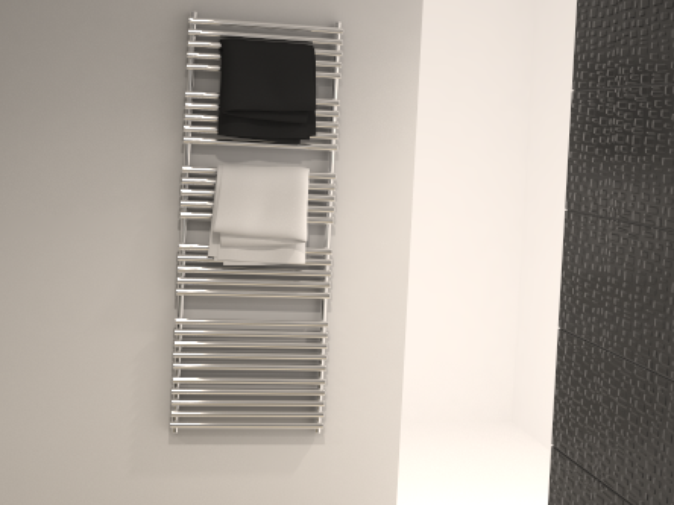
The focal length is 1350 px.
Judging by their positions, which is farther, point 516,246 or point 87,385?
point 516,246

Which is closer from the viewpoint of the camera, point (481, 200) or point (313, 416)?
point (313, 416)

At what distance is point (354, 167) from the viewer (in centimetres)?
423

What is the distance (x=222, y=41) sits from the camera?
407 cm

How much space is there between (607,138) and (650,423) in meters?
0.64

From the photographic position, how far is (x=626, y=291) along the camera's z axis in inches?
108

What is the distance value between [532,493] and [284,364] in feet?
7.22

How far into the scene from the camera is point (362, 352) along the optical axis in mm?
4293

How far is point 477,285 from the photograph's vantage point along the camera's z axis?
7445 mm

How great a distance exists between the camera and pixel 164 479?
423 centimetres

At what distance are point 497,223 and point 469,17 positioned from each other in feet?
3.77

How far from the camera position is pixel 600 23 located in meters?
2.93

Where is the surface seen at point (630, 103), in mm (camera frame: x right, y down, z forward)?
(608, -308, 2743)

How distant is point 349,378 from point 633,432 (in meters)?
1.70

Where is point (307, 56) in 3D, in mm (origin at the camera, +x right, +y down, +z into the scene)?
(-89, -595, 4077)

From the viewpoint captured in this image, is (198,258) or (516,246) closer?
(198,258)

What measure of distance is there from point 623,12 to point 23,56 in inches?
77.8

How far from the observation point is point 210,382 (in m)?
4.18

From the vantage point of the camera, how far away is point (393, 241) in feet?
14.0

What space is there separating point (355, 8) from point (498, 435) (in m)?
3.55

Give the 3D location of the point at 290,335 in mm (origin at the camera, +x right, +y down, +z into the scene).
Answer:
(-141, 258, 4205)
